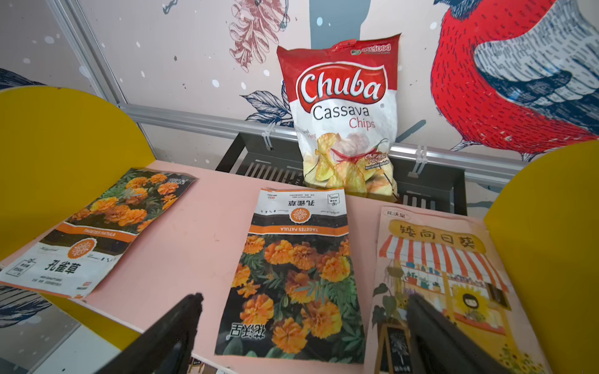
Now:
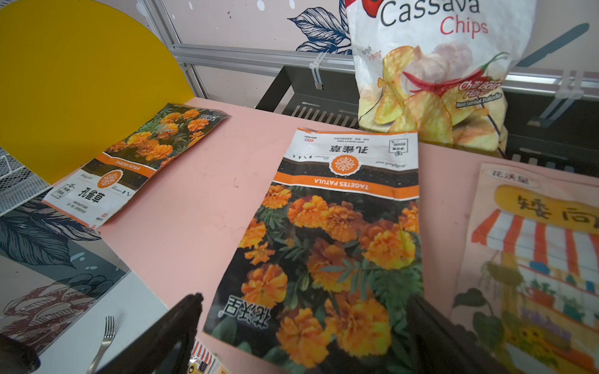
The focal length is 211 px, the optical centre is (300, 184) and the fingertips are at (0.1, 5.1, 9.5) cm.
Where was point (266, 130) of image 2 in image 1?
[234, 190]
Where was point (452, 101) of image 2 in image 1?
[362, 165]
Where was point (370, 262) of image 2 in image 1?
[325, 279]
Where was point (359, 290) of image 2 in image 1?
[320, 298]
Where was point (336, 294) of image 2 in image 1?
[307, 304]
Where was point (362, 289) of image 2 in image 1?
[322, 297]
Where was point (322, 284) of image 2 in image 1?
[297, 300]
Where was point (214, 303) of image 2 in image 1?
[221, 331]
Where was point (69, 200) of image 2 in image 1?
[33, 276]
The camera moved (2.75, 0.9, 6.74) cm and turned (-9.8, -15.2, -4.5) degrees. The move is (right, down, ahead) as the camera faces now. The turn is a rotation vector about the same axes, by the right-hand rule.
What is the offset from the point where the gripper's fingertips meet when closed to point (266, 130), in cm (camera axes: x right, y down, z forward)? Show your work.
Same point in image 1: (234, 190)
Lens distortion: small
With the camera's turn undone = (234, 190) rotated by (9.8, 15.2, 4.5) degrees = (293, 151)
Parallax in x = 293 - 266 = 27 px
Pixels from centre = 293 - 300 = -7 px
Depth = (focal length * move right - pixels from centre * move ahead) / parallax = (211 * 2.75 - (-7) * 6.74) / 27 = (580.25 - (-47.18)) / 27 = 627.43 / 27 = 23.2 cm
Right of the camera ≈ -3.7 cm
Down from the camera ≈ -5.6 cm
From the fingertips = (right, down, depth) - fingertips = (-3.7, -5.6, 23.2) - (0.1, 5.1, 9.5) = (-3.8, -10.7, 13.7) cm
Between the fingers? no
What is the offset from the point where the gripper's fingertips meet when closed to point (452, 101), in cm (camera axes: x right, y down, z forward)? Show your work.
Same point in image 1: (362, 165)
Lens distortion: small, but non-square pixels can throw off triangulation
Depth ≈ 20.3 cm
Right of the camera ≈ 14.7 cm
Down from the camera ≈ -7.5 cm
From the fingertips = (right, down, depth) - fingertips = (14.7, -7.5, 20.3) - (0.1, 5.1, 9.5) = (14.6, -12.6, 10.8) cm
Between the fingers? no
